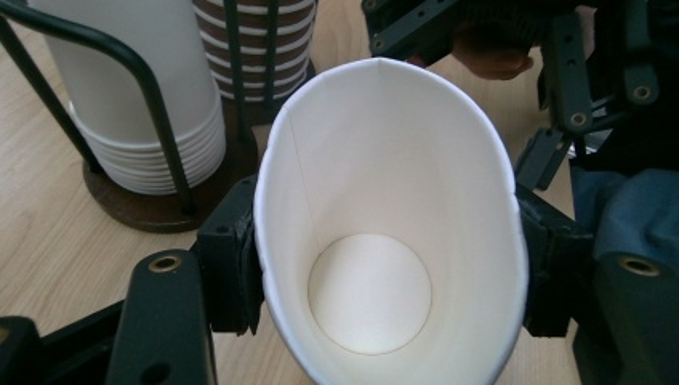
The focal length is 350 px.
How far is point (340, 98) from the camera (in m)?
0.091
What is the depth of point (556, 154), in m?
0.139
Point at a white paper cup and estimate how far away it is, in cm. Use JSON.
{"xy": [389, 239], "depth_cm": 15.2}
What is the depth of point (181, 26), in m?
0.153
